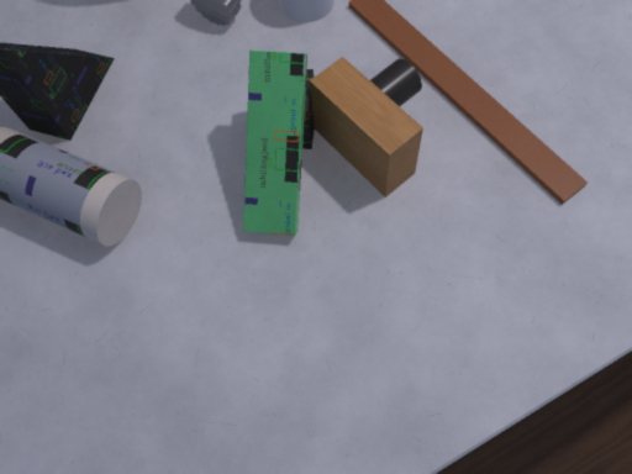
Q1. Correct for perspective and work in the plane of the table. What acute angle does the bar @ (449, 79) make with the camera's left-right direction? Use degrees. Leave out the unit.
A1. 52

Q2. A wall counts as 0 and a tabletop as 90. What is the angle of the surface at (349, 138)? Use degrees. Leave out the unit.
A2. 0

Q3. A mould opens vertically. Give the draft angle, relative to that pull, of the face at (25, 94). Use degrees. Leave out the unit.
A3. 0

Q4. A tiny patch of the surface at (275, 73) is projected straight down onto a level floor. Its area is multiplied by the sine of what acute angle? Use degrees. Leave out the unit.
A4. 54

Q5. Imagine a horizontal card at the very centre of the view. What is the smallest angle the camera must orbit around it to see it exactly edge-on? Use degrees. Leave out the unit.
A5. 67

